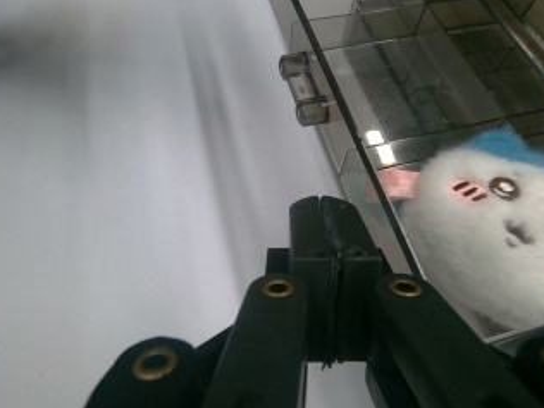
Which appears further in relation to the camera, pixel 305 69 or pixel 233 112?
pixel 233 112

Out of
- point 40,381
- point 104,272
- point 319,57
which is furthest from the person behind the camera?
point 104,272

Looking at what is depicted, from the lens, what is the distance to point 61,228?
202 mm

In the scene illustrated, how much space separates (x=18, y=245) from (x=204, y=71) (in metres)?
0.156

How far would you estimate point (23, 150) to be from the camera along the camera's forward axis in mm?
224

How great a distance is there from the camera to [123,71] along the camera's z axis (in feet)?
0.850

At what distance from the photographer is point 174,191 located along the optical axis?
0.217 meters

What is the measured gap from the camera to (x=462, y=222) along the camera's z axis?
0.105 metres

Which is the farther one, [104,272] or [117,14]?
[117,14]

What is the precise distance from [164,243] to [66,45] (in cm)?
17.1

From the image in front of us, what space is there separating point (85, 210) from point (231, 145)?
0.091 m

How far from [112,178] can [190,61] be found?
106 millimetres

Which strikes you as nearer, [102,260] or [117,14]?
[102,260]

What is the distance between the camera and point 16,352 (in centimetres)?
17.2

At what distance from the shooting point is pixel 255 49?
27.8 cm

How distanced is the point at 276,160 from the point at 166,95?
0.290ft

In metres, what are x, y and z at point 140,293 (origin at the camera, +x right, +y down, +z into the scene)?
(-0.065, 0.044, 0.188)

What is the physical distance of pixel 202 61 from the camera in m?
0.269

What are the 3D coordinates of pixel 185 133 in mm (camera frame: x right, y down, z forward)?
(-54, -44, 237)

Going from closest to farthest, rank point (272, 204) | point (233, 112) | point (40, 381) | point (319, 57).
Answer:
point (319, 57)
point (40, 381)
point (272, 204)
point (233, 112)

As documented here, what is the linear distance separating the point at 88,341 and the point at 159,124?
0.131 m

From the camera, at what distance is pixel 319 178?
22.7 centimetres

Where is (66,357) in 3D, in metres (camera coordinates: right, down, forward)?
(-0.093, 0.069, 0.172)
